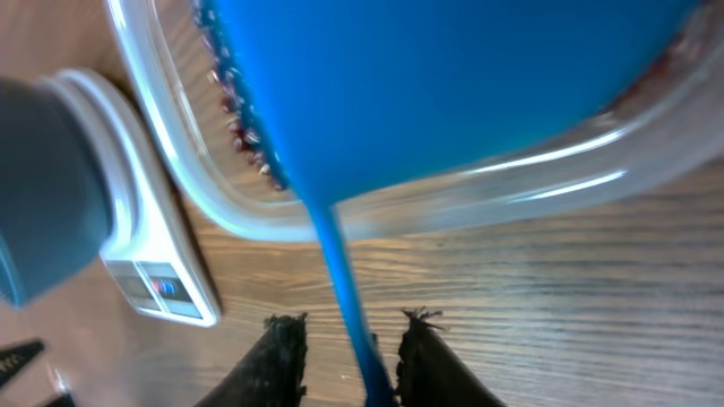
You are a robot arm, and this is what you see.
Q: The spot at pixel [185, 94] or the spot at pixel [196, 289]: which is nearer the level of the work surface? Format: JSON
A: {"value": "spot at pixel [196, 289]"}
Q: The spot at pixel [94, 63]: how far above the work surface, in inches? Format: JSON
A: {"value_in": 0.0}
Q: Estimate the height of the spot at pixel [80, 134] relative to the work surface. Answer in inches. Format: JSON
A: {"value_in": 1.6}
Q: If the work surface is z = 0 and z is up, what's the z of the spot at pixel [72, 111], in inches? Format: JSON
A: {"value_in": 1.6}
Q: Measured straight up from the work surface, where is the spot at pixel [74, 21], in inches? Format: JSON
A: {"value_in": 0.0}
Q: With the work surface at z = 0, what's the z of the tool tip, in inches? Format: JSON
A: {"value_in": 3.1}
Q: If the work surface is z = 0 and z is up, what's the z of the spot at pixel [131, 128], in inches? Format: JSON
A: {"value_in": 0.6}
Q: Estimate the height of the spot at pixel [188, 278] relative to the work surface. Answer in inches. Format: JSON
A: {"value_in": 0.7}
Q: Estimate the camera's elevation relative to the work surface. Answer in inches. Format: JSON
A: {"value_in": 5.6}
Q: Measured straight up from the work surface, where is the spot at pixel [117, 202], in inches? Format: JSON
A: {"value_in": 1.5}
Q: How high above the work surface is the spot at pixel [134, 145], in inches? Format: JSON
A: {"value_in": 0.7}
